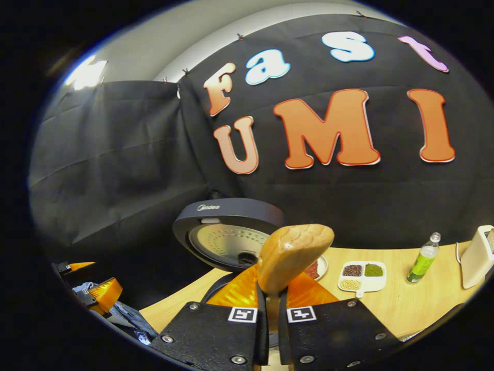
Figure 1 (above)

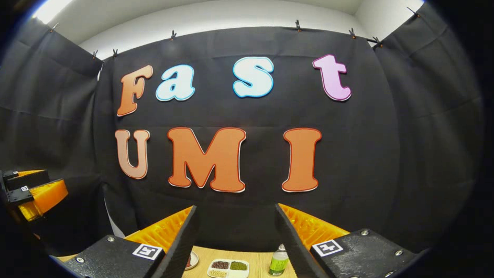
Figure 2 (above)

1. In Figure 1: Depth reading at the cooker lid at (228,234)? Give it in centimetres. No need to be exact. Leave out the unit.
26
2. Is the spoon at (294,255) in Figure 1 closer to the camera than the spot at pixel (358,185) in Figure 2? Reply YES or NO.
YES
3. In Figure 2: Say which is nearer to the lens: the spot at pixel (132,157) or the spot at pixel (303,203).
spot at pixel (303,203)
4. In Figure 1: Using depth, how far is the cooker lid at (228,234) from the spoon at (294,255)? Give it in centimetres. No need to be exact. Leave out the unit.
21
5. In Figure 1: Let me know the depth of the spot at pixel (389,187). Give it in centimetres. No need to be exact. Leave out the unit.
41
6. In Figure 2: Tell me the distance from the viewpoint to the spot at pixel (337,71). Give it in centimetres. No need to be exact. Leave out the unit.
69
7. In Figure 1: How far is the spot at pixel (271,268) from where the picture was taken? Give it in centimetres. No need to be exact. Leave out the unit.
8
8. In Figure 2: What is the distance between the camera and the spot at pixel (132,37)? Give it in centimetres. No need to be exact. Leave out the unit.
89
